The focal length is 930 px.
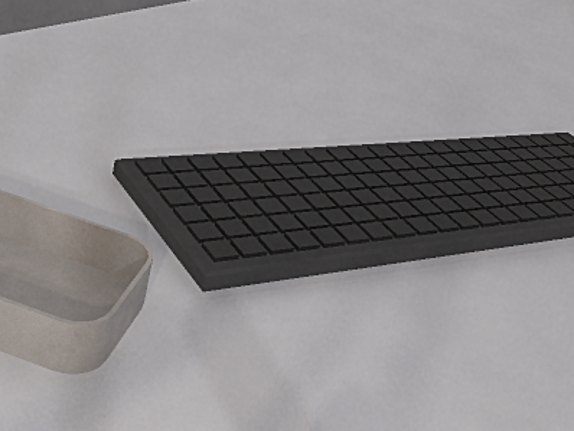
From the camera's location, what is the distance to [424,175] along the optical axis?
0.676 meters

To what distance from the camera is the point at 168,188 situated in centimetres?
57.0

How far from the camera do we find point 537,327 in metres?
0.568

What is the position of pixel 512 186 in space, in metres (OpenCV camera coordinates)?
(0.167, -0.021, 0.696)

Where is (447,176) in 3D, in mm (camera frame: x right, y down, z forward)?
(117, -28, 683)

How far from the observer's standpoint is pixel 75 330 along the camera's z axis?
0.418m

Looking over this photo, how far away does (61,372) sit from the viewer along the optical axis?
16.91 inches

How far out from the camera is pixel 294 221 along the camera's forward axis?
1.877 feet

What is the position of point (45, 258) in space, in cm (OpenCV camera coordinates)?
(-13.2, 2.4, 49.9)

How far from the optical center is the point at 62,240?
49.9 cm

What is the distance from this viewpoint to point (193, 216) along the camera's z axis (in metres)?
0.547

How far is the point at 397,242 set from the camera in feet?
1.925
